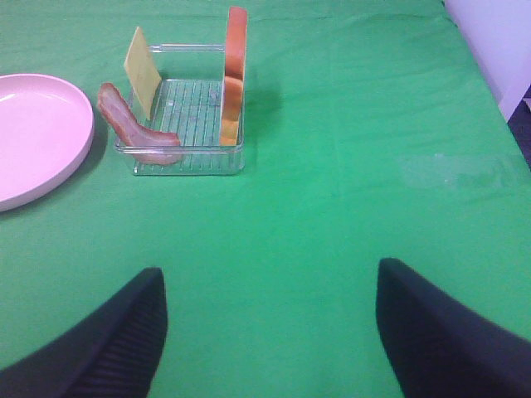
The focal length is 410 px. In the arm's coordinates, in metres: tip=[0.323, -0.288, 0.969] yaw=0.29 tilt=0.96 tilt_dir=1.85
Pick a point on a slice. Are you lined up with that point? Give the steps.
Slice: at (234, 75)
Going straight down, the gripper lands: below the picture
Error right in the picture: about -0.022 m
Error up in the picture: about 0.277 m
Picture right, in the arm's axes = (cos(yaw), sin(yaw)) = (cos(0.29), sin(0.29)) = (0.958, 0.286)
Picture up, in the arm's axes = (-sin(yaw), cos(yaw)) = (-0.286, 0.958)
Move = error right * picture right + error up * picture up = -0.022 * (0.958, 0.286) + 0.277 * (-0.286, 0.958) = (-0.100, 0.259) m
Target = tip + move = (0.323, -0.288) + (-0.100, 0.259) = (0.223, -0.029) m
Distance to move = sqrt((-0.100)^2 + 0.259^2) = 0.278 m
Lined up (within 0.02 m)? 0.278 >= 0.02, so no
